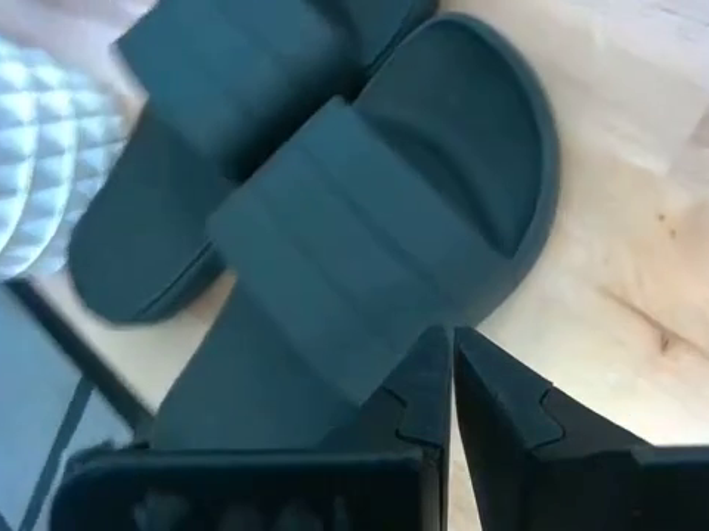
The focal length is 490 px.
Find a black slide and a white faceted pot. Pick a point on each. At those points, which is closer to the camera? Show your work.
Black slide: pixel (380, 233), depth ≈ 15.5 cm
White faceted pot: pixel (36, 132), depth ≈ 23.0 cm
Comparison: 15.5 < 23.0
Closer to the camera: black slide
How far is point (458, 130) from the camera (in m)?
0.176
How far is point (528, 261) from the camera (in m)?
0.172
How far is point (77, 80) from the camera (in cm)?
26.6
